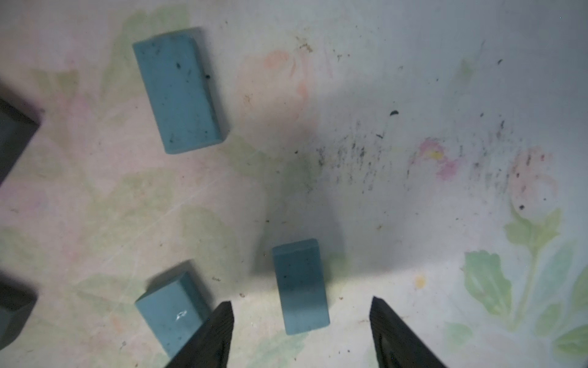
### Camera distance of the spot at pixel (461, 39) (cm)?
11 centimeters

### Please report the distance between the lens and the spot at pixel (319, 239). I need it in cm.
12 centimeters

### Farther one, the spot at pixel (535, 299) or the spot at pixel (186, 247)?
The spot at pixel (535, 299)

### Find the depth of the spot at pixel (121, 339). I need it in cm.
11 centimeters

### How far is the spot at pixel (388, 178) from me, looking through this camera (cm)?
12 centimeters

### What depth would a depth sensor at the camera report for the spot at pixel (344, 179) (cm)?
11 centimeters

